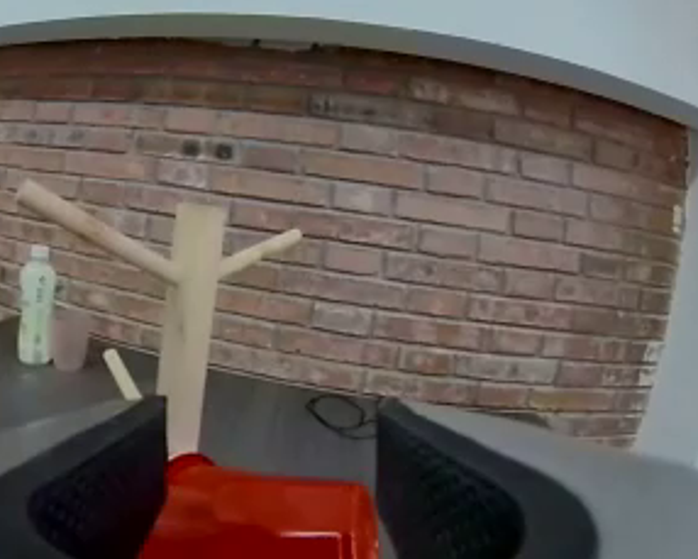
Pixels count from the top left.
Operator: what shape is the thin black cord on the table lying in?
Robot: a loose loop
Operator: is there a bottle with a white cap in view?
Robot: Yes, there's one standing at the left side.
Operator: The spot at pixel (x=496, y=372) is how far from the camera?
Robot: 774 mm
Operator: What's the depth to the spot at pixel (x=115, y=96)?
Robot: 625 mm
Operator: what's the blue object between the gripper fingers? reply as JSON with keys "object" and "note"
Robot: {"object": "shiny red object, looks like a mug", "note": "it's red, not blue"}
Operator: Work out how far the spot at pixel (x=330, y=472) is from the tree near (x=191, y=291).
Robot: 450 mm
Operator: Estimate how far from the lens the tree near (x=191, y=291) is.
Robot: 139 mm
